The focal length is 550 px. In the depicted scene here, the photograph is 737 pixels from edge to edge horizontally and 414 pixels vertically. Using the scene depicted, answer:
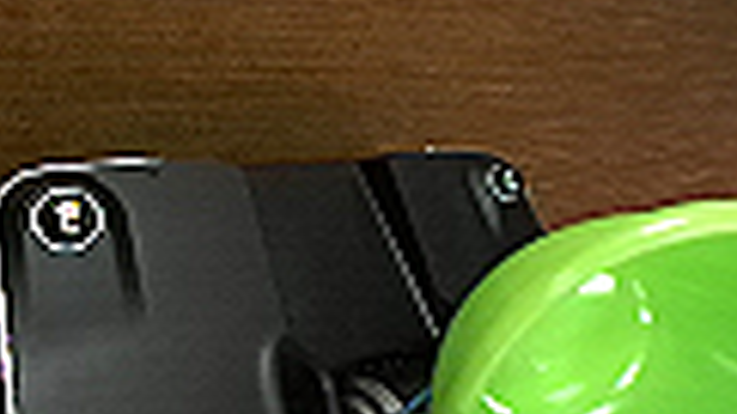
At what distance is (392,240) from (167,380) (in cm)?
31.8

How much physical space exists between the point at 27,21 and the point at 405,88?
0.555 metres

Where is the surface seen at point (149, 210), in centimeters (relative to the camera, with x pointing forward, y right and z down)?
(48.6, -19.8, 0.3)

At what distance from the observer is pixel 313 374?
1.496 ft

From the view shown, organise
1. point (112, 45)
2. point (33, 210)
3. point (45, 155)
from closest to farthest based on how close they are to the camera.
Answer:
point (33, 210) → point (45, 155) → point (112, 45)

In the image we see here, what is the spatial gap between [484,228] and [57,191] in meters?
0.490

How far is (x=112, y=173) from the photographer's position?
48.3 centimetres

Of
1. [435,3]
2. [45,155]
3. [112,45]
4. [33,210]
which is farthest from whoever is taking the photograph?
[435,3]

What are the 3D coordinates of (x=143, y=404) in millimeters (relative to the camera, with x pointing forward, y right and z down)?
(419, -175, 154)

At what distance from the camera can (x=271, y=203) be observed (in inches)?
24.38

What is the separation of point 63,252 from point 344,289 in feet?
0.931

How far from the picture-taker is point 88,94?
68.0cm

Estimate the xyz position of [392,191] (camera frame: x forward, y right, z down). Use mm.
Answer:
(675, 28, -19)

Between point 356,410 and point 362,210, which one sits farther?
point 362,210

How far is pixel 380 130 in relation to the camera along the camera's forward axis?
2.655 feet

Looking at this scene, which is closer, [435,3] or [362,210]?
[362,210]

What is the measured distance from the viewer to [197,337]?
1.499 feet

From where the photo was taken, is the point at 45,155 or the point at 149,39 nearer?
the point at 45,155

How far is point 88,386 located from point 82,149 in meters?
0.298

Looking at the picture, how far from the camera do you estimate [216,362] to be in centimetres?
45.5

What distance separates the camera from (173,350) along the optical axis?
444mm

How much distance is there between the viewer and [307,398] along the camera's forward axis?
1.498 ft

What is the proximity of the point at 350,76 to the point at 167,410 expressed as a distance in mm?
569
